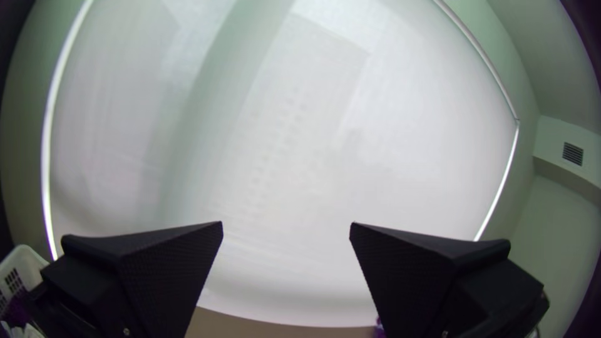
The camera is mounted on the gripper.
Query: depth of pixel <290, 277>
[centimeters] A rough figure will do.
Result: 59 cm, roughly.
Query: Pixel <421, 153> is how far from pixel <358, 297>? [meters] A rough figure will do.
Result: Estimated: 0.56 m.
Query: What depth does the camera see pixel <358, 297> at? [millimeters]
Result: It's 684 mm away.
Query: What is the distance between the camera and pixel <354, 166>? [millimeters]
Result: About 533 mm.
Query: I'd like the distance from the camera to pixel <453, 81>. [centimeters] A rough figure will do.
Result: I'd estimate 51 cm.
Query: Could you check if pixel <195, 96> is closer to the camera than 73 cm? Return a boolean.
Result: true
